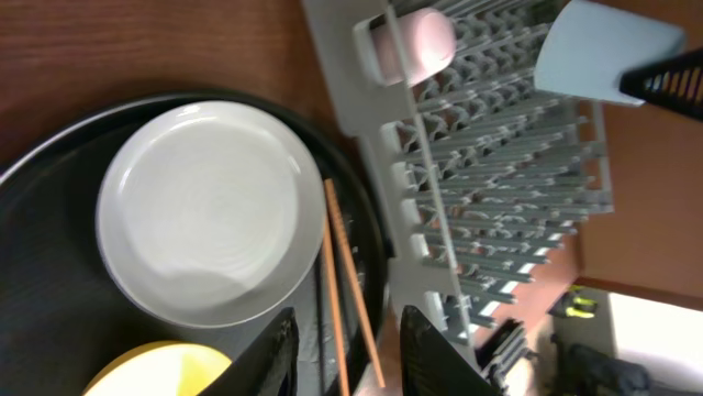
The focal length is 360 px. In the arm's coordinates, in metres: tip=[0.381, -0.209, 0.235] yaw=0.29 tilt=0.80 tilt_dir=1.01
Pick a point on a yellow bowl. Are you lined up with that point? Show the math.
Yellow bowl: pixel (167, 367)
Where the gripper would land if lowered straight down: (165, 247)
Offset right in the picture ≈ 0.005 m
Offset up in the picture ≈ -0.095 m
Picture right, in the arm's axes = (cos(yaw), sin(yaw)) = (cos(0.29), sin(0.29)) = (0.958, 0.286)
Picture up, in the arm's axes = (-sin(yaw), cos(yaw)) = (-0.286, 0.958)
Move = offset right × picture right + offset up × picture up = 0.005 × (0.958, 0.286) + (-0.095) × (-0.286, 0.958) = (0.032, -0.090) m
New position = tip + move = (0.381, -0.209) + (0.032, -0.090) = (0.413, -0.299) m
Distance to move = √(0.032² + (-0.090)²) = 0.096 m
Lined up (within 0.02 m)? 0.096 ≥ 0.02, so no
